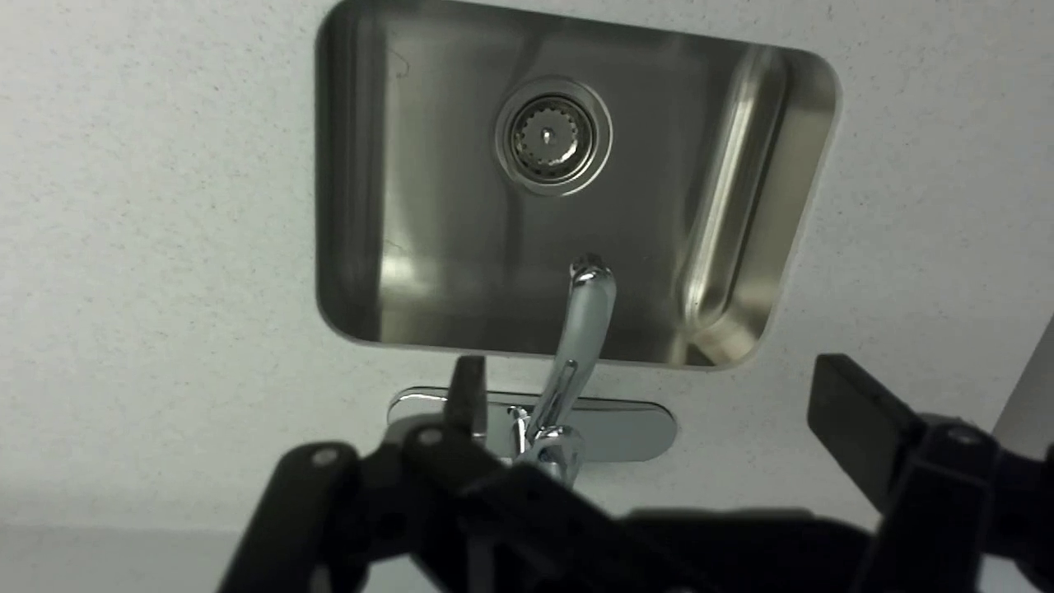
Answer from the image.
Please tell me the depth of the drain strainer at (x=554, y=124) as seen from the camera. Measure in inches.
23.7 in

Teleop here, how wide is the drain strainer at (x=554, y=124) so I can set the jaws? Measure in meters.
0.115 m

